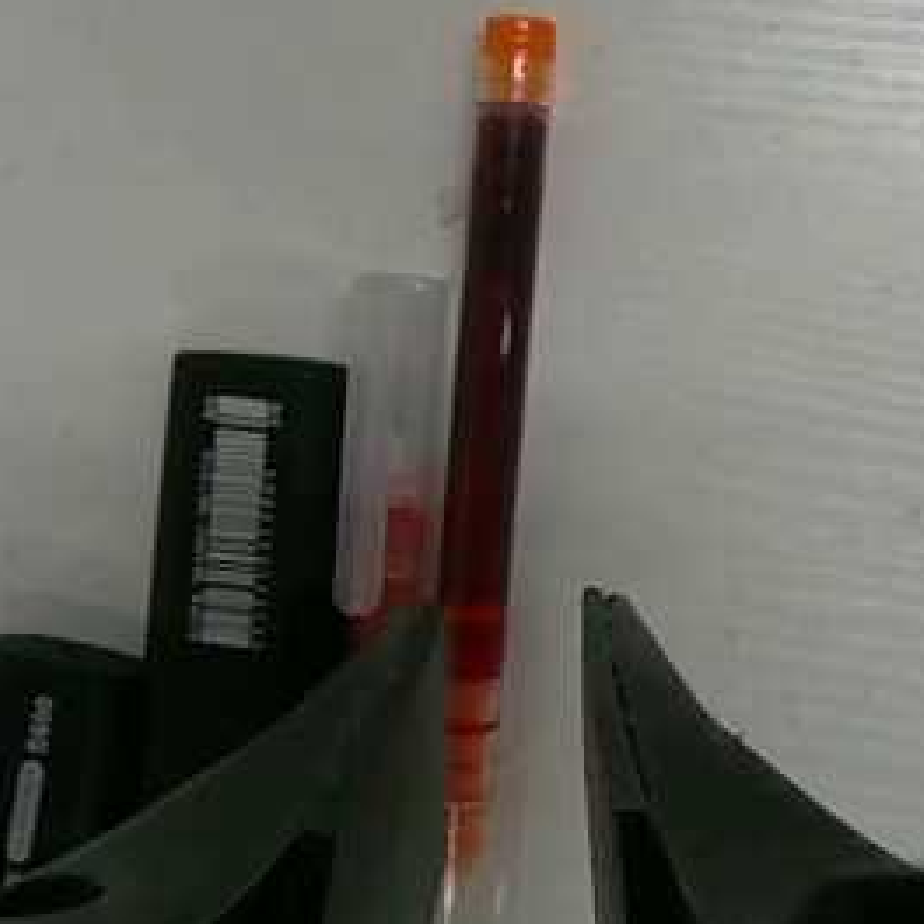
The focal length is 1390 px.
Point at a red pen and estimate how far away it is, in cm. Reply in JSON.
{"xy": [523, 43], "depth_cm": 17.6}
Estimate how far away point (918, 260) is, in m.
0.178
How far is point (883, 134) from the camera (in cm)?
17.7
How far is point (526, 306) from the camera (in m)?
0.180
